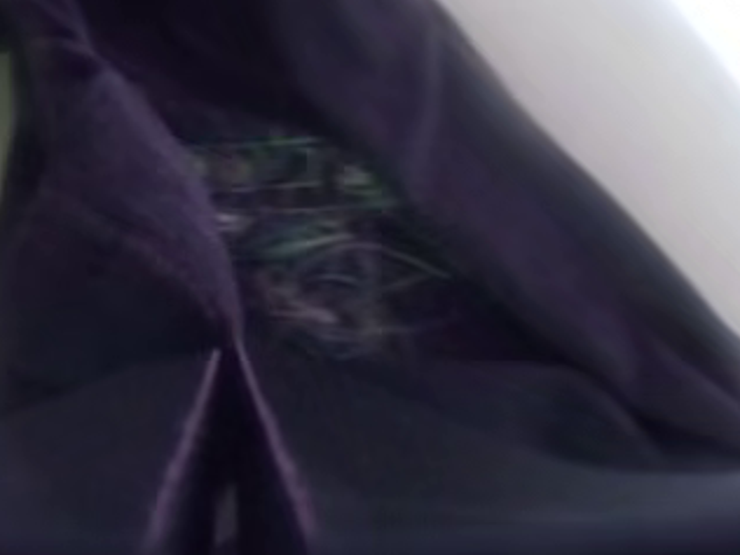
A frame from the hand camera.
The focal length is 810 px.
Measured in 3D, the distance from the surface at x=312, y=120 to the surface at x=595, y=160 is 138 millimetres.
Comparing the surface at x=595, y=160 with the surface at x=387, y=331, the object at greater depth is the surface at x=595, y=160.
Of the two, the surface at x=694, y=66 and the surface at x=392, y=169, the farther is the surface at x=694, y=66.
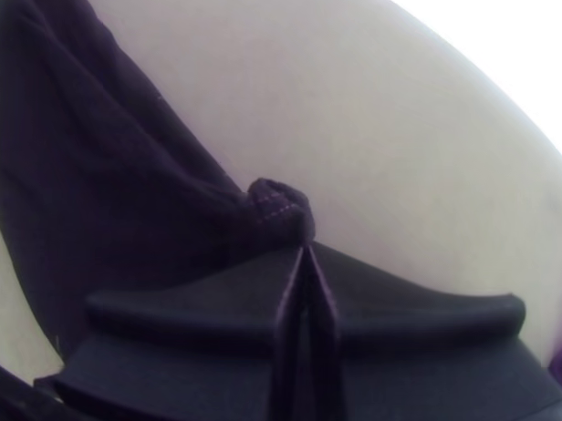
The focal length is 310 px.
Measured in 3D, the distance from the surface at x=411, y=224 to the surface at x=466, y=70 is 119 millimetres.
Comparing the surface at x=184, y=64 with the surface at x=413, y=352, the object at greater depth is the surface at x=184, y=64.
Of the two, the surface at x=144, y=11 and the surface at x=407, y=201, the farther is the surface at x=144, y=11.
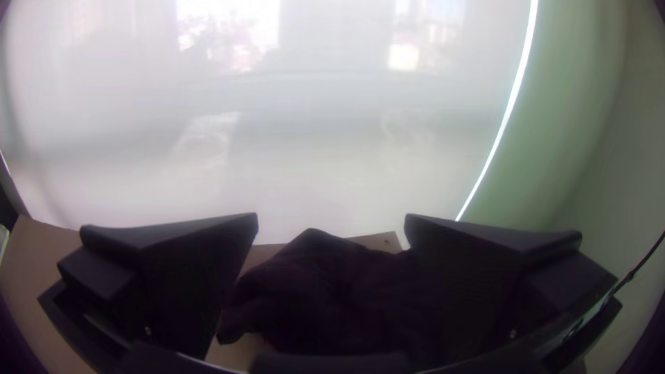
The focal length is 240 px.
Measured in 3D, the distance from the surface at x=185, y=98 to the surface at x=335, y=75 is 233 millimetres.
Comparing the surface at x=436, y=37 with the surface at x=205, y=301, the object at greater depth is the surface at x=436, y=37.
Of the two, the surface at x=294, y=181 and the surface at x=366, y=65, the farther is the surface at x=294, y=181.
